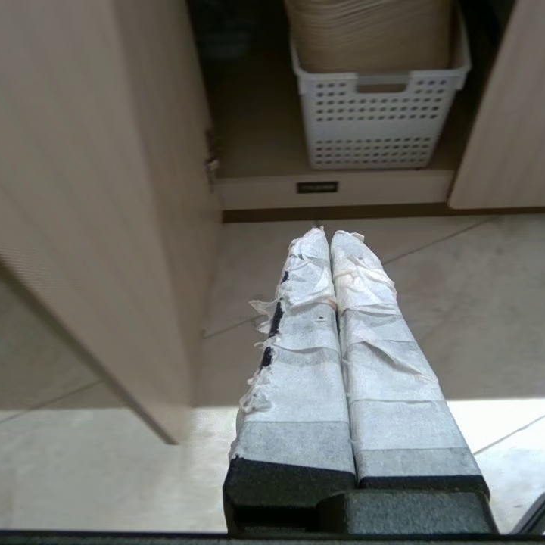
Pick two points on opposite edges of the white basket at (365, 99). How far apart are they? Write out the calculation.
Real size ≈ 24.5 cm
Endpoints: (303, 110), (463, 83)
Apparent size = √((463 - 303)² + (110 - 83)²) = 162 px
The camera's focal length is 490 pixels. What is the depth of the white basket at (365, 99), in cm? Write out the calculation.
Distance = focal length · real size / apparent size = 490 · 24.5 / 162 = 74.1 cm
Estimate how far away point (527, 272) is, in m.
0.851
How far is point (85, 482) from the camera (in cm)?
69.1
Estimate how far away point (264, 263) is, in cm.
88.7
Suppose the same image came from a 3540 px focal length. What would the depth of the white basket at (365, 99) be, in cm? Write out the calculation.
Distance = focal length · real size / apparent size = 3540 · 24.5 / 162 = 535.4 cm
